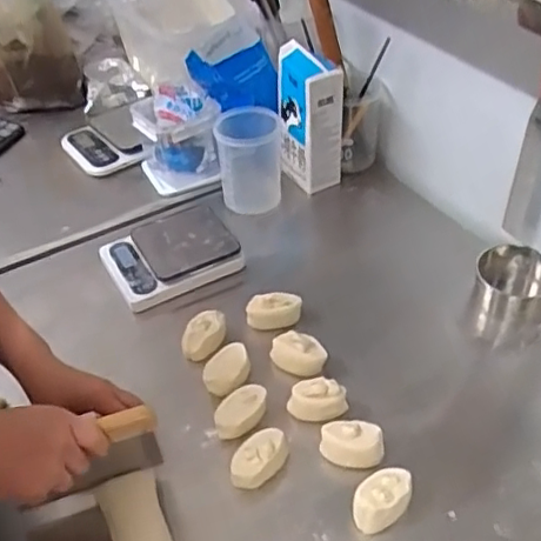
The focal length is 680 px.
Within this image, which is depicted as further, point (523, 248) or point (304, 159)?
point (304, 159)

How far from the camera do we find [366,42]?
100.7cm

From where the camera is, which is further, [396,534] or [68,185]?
[68,185]

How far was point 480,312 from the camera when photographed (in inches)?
35.02

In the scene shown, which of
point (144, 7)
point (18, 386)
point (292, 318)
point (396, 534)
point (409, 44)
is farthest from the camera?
point (144, 7)

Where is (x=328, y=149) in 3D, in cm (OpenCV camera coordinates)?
(8.7, -18.1, 101.8)

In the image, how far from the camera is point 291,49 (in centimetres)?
99.1

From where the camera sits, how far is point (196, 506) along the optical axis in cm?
72.0

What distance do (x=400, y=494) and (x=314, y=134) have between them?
535mm

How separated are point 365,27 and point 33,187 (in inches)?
24.00

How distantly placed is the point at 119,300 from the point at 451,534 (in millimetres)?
491

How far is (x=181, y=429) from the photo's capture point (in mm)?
781

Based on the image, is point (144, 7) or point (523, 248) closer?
point (523, 248)

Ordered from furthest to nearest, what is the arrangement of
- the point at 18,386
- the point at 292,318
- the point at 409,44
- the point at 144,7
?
the point at 144,7 > the point at 409,44 > the point at 292,318 > the point at 18,386

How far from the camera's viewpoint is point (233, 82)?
101.8 centimetres

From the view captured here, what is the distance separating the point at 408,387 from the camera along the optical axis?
836 millimetres

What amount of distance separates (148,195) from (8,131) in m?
0.38

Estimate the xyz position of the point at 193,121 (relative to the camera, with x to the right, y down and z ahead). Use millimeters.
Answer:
(-117, -226, 1027)

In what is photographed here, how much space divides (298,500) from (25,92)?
97.7 centimetres

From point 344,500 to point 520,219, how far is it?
44.3cm

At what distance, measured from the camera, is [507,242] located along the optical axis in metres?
0.89

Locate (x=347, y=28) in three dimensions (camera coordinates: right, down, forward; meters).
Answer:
(0.114, -0.357, 0.996)

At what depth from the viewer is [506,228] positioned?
93.4cm
